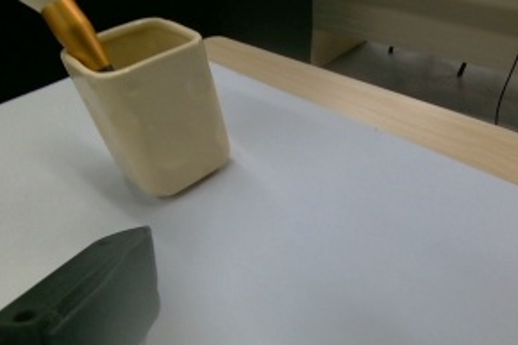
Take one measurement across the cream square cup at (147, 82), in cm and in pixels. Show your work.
True size ≈ 12.9 cm
Edges: (119, 26), (197, 181)
Size in the image = √((197 − 119)² + (181 − 26)²) = 174 px
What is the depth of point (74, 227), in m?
0.296
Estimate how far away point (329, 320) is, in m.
0.224
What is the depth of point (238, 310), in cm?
23.4
